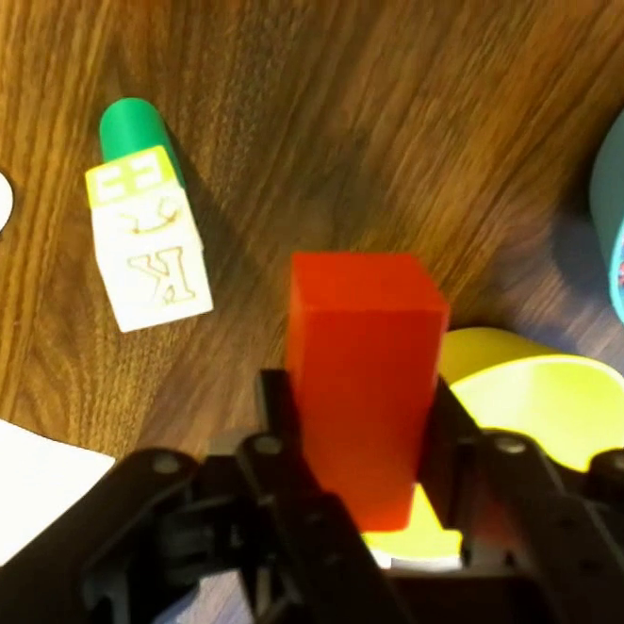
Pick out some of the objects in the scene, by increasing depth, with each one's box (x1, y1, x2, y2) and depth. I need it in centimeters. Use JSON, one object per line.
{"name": "white block", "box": [87, 147, 213, 332], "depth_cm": 20.2}
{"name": "green cylinder", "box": [99, 98, 185, 187], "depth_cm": 27.2}

